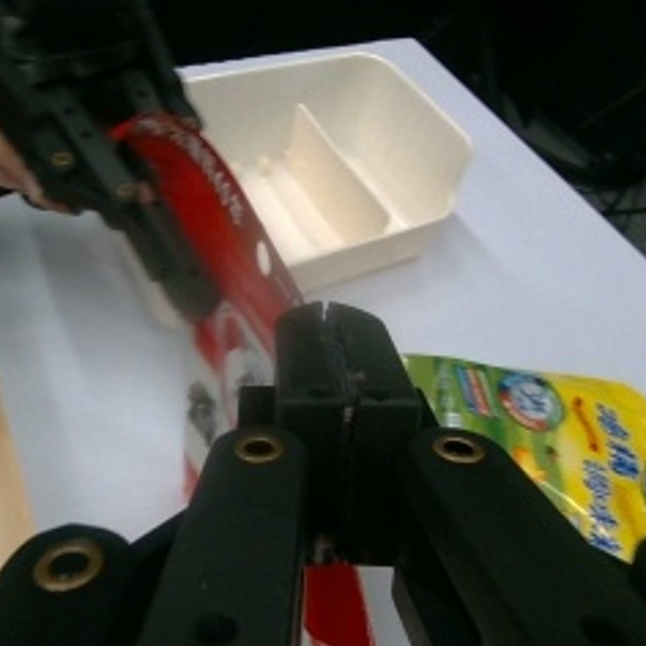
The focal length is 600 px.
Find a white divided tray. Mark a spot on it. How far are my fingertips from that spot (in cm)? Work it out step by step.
Where the fingertips would meet: at (311, 362), depth ≈ 11.2 cm
White divided tray: at (365, 154), depth ≈ 48.8 cm
Forward = object depth − fingertip depth = 48.8 − 11.2 = 37.6 cm
Right of the fingertips ≈ 7.4 cm
Down from the fingertips ≈ -14.8 cm
Straight-line distance = √(forward² + right² + down²) = √(37.6² + 7.4² + (-14.8)²) = 41.1 cm
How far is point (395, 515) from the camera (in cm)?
7.9
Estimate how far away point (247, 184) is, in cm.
47.4
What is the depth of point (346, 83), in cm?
45.4
